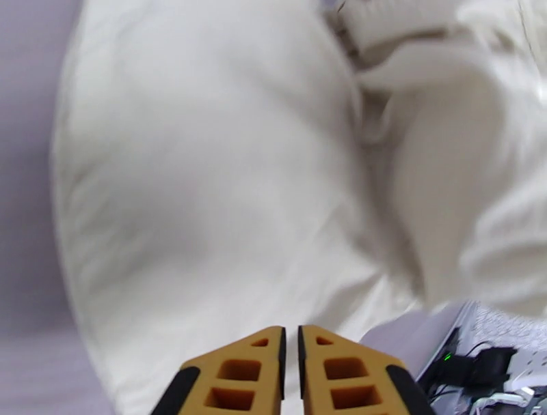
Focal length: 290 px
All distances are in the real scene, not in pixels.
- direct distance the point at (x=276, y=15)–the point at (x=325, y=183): 14 centimeters
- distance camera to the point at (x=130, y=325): 11 centimeters
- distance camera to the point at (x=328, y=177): 21 centimeters
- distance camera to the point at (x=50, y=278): 9 centimeters
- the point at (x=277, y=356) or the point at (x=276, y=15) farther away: the point at (x=276, y=15)
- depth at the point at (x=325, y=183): 20 centimeters
